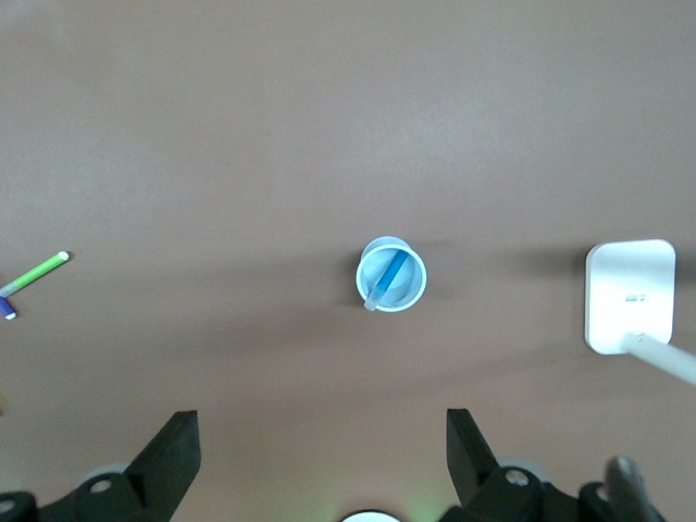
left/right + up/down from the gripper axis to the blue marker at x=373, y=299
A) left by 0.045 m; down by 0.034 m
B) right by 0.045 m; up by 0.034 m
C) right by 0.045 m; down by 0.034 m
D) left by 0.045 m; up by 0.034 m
C

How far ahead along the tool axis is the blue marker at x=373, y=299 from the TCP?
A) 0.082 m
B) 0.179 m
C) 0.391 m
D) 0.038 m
C

